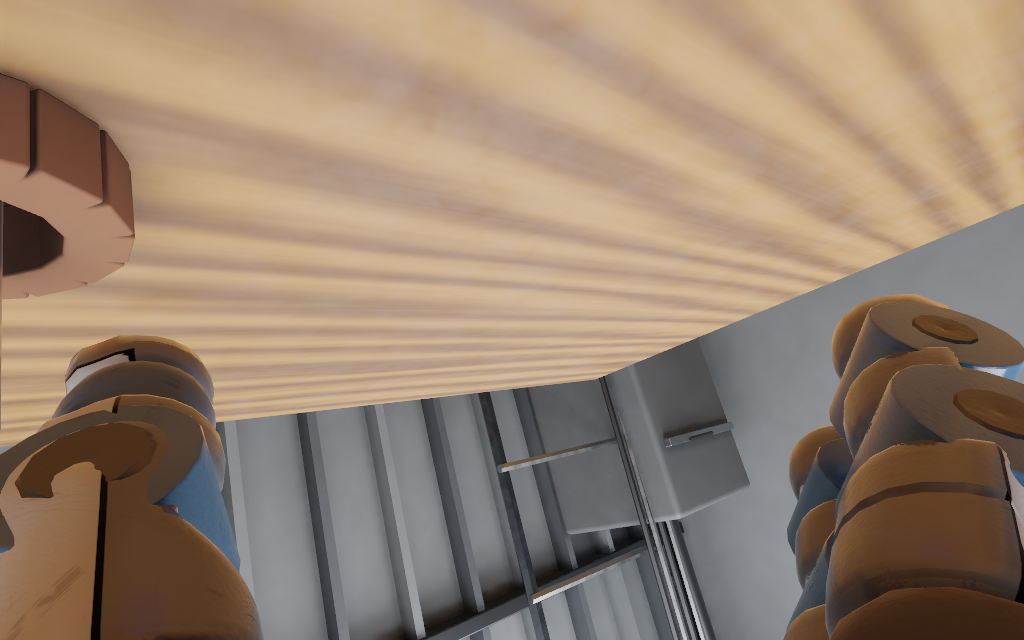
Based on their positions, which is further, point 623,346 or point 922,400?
point 623,346

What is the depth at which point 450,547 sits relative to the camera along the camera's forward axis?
2593mm

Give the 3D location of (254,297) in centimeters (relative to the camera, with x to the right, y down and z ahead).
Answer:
(-18.2, -1.6, 38.7)

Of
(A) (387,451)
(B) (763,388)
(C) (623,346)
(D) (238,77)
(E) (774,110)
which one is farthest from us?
(B) (763,388)

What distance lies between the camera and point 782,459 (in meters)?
3.04

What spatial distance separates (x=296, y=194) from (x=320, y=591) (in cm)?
230.5

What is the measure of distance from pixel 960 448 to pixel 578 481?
2920mm

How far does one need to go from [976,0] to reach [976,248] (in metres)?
2.82

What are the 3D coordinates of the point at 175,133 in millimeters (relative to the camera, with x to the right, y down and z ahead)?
(-138, -76, 224)

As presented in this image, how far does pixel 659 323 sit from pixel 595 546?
2.68 m

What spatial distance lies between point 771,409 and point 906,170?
291.6 centimetres

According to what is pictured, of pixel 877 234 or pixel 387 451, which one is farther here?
pixel 387 451

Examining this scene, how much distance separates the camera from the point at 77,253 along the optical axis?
8.86 inches

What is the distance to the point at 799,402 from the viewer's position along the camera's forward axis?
2976mm

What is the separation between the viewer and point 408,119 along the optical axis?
9.89 inches

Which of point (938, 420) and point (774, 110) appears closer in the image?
point (938, 420)

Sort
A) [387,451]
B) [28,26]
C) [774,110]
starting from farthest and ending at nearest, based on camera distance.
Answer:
1. [387,451]
2. [774,110]
3. [28,26]

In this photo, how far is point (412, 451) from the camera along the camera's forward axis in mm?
2658

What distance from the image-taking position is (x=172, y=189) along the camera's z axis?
256mm

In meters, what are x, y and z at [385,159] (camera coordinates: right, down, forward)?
(-0.064, -0.081, 0.275)

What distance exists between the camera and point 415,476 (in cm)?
261.8

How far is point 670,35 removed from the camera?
24.3 cm

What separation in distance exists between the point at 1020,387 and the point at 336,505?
253.4 centimetres
